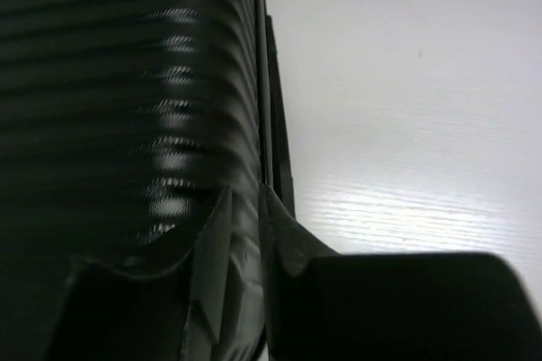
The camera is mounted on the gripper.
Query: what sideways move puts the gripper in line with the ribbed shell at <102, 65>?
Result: Left 7.8 centimeters
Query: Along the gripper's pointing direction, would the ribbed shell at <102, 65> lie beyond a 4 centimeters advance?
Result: Yes
